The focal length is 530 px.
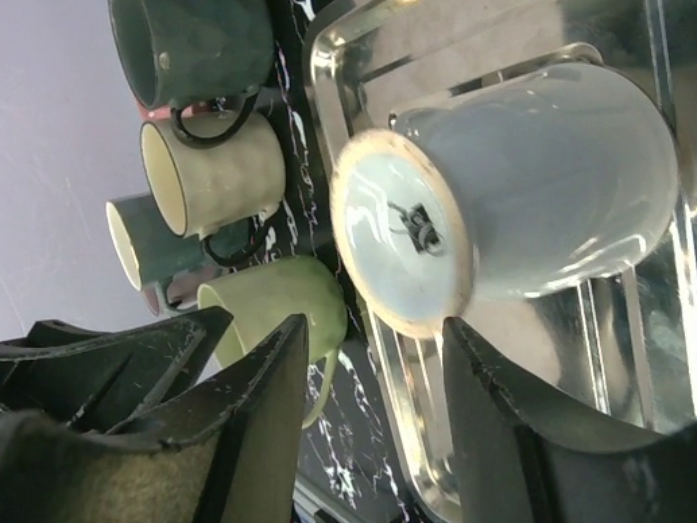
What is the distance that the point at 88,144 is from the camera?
661 millimetres

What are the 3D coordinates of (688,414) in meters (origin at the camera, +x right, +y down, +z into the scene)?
(0.133, 0.060, 0.198)

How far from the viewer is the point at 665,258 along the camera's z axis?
187mm

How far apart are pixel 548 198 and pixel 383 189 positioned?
4.9 centimetres

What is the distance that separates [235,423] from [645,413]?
20.0 cm

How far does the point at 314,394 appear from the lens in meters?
0.514

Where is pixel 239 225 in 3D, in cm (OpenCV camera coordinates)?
(-10.2, -3.4, 50.5)

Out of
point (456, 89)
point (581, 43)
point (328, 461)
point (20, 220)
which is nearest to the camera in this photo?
point (581, 43)

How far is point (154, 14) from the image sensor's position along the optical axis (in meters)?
0.318

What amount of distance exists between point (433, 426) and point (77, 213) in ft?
1.702

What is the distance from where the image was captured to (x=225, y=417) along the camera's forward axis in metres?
0.082

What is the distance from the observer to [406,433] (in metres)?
0.377

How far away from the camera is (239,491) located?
0.258ft

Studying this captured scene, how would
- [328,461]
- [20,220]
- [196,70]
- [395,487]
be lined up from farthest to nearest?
[20,220]
[328,461]
[395,487]
[196,70]

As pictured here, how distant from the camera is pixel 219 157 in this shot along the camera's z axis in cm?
37.9

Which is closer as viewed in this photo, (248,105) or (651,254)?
(651,254)

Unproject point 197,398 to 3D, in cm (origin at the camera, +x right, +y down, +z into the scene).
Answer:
(-2.6, 2.3, 9.2)

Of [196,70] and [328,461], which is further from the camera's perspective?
[328,461]

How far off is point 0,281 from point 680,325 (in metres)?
0.676

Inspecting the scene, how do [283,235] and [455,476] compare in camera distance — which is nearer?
[455,476]

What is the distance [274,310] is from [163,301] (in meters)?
0.148

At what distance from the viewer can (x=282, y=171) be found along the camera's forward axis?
1.352 ft

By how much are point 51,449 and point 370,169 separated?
0.132m
